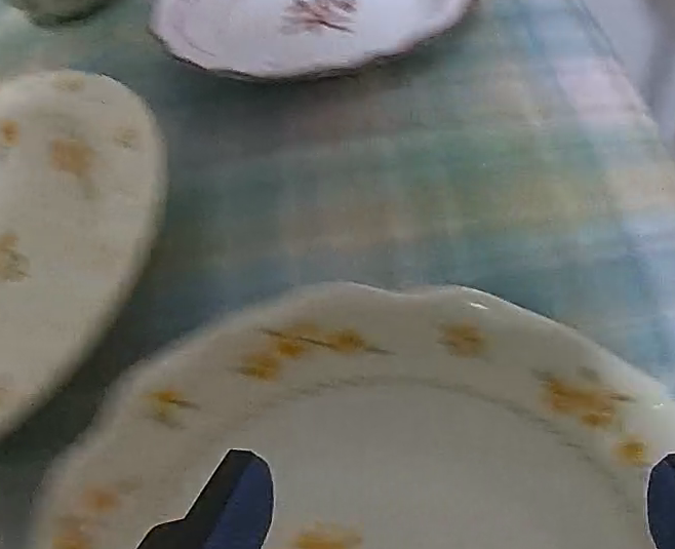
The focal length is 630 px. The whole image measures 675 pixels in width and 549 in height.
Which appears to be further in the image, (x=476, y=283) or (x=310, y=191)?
(x=310, y=191)

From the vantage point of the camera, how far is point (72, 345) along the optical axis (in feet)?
0.67

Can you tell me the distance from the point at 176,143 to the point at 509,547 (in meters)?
0.23

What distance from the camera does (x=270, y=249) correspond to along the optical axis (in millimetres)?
257

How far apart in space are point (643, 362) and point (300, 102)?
0.20 metres

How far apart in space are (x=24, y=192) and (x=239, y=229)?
12.1 cm

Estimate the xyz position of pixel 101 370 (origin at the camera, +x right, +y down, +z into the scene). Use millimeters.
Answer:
(-95, 37, 237)

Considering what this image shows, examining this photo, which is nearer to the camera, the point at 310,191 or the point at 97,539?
the point at 97,539

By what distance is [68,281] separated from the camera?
0.826 feet

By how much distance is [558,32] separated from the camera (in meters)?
0.32

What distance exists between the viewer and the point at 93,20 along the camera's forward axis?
38.6 centimetres

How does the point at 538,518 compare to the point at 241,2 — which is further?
the point at 241,2

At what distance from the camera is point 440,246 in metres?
0.25

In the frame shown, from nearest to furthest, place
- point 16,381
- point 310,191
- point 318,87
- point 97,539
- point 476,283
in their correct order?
point 97,539 < point 16,381 < point 476,283 < point 310,191 < point 318,87

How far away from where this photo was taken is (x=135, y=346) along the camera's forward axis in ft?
0.79

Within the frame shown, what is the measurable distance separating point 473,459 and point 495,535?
2.5 centimetres

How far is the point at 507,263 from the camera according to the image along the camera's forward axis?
9.38 inches

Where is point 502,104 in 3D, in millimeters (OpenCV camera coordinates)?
(77, -82, 288)

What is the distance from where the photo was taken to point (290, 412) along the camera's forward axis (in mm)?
200

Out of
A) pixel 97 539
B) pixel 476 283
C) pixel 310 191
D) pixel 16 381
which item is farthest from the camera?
pixel 310 191

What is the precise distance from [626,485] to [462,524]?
5.2cm

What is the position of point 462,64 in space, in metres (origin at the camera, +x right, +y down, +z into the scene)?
(0.061, -0.108, 0.307)

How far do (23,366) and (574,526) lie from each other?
0.629 feet
